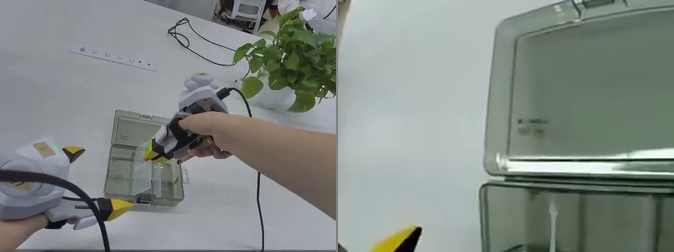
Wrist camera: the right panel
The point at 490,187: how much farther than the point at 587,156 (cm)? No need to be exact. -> 3
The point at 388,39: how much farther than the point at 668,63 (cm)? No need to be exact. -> 28
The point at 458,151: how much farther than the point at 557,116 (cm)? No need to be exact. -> 10
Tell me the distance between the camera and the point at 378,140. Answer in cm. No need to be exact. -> 39
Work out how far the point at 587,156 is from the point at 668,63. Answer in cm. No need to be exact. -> 7
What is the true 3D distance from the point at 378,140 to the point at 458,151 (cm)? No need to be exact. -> 19
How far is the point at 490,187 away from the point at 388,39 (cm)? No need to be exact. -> 35
